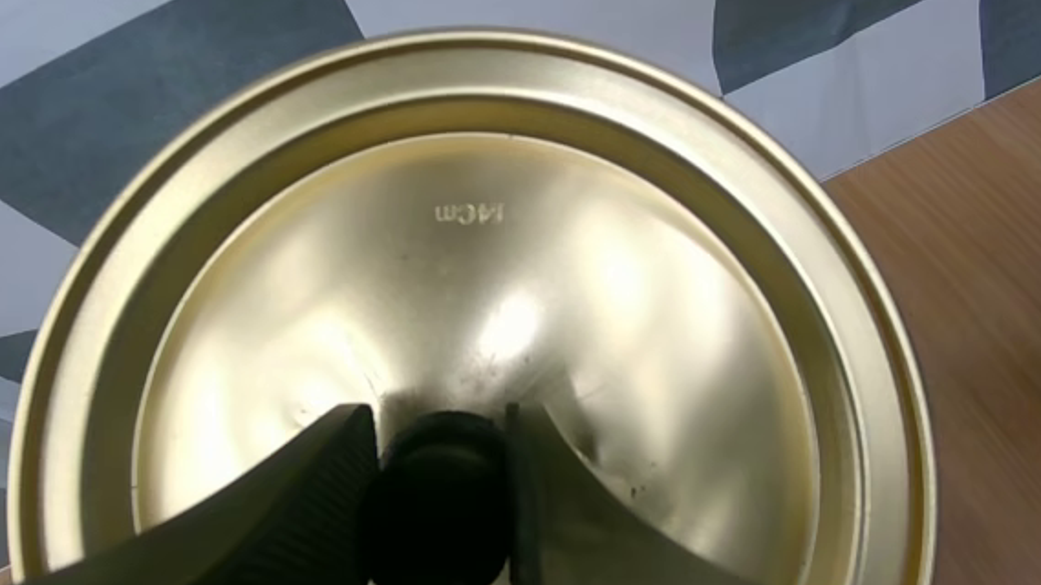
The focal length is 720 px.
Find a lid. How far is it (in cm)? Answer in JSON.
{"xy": [429, 222], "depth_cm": 14.5}
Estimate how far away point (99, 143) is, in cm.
28.2
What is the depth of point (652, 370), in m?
0.14
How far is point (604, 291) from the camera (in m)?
0.14
